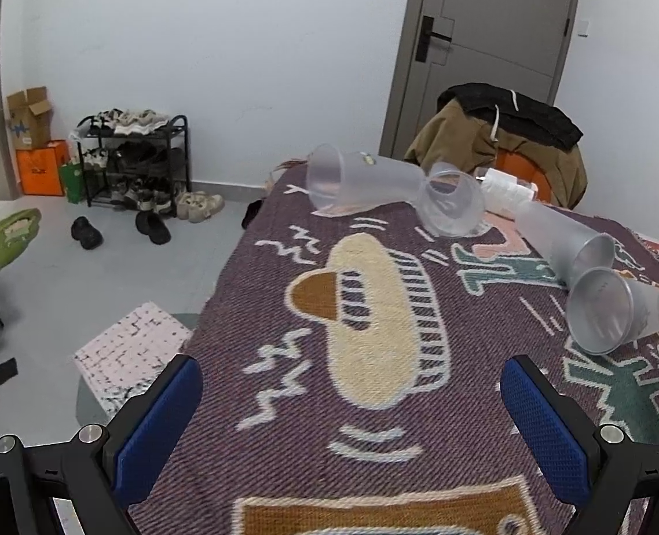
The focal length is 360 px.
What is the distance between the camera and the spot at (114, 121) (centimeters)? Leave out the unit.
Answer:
142
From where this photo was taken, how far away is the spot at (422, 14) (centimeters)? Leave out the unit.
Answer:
128
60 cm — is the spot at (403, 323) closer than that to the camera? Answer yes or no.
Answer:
Yes
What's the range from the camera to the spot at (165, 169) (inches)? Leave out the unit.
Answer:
63
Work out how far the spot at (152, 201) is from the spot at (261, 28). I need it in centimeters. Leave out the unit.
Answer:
100
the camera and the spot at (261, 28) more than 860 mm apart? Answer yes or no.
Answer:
Yes
